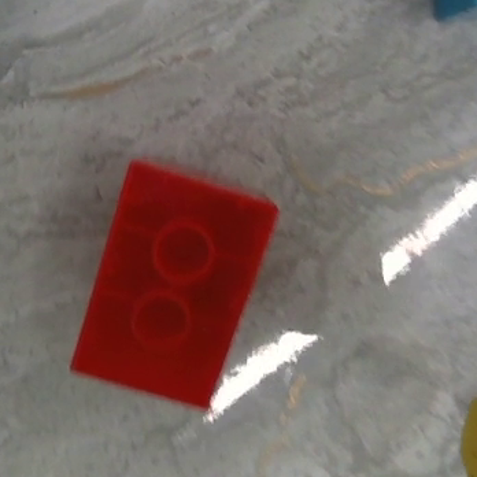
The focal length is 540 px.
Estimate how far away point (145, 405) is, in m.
0.143
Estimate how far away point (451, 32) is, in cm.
12.5
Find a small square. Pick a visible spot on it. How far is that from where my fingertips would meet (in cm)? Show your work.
Where the fingertips would meet: at (222, 428), depth ≈ 9.3 cm
Small square: at (188, 239), depth ≈ 11.3 cm
Ahead = object depth − fingertip depth = 11.3 − 9.3 = 2.0 cm
Right of the fingertips ≈ -0.7 cm
Down from the fingertips ≈ -3.2 cm
Total distance = √(ahead² + right² + down²) = √(2.0² + (-0.7)² + (-3.2)²) = 3.8 cm
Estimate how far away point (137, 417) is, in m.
0.143
